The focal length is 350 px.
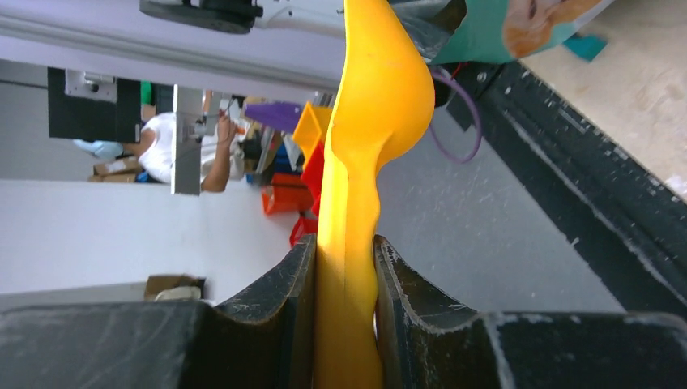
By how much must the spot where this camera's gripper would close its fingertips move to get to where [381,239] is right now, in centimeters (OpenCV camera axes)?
(1.4, -1.0, -1.0)

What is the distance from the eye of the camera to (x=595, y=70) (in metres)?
0.408

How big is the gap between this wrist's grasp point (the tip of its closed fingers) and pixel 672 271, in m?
0.378

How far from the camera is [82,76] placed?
3.214 ft

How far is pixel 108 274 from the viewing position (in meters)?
2.285

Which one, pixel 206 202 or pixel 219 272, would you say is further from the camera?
pixel 206 202

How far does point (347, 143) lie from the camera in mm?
142

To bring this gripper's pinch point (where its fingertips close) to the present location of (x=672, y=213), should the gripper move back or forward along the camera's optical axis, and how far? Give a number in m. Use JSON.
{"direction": "forward", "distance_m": 0.197}

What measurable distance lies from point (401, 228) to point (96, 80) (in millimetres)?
966

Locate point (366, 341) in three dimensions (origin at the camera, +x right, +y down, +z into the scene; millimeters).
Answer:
(5, 45, 112)

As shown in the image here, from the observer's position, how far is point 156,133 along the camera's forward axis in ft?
5.305

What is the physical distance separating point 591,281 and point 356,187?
15.81 inches

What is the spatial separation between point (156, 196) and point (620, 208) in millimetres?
3118

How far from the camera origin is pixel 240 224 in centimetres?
303.8

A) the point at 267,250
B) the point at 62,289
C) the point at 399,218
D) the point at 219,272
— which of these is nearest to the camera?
the point at 399,218

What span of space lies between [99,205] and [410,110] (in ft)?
10.100

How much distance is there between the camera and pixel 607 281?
0.391 meters

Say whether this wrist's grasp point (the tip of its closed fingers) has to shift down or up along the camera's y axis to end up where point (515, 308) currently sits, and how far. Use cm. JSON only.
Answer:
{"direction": "down", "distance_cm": 12.7}

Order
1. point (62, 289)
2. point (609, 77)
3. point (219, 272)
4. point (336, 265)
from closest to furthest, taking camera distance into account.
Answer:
point (336, 265), point (609, 77), point (62, 289), point (219, 272)

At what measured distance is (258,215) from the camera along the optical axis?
10.392 feet

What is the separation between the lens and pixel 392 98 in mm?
145

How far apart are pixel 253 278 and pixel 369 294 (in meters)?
2.818

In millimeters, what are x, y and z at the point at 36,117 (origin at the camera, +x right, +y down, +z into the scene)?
(-2416, -626, 2673)

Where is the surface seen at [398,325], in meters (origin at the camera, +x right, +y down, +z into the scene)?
(0.010, 0.026, 0.073)

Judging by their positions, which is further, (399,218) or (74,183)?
(74,183)

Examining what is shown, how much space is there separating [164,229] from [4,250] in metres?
0.886

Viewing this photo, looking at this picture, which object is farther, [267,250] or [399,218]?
[267,250]
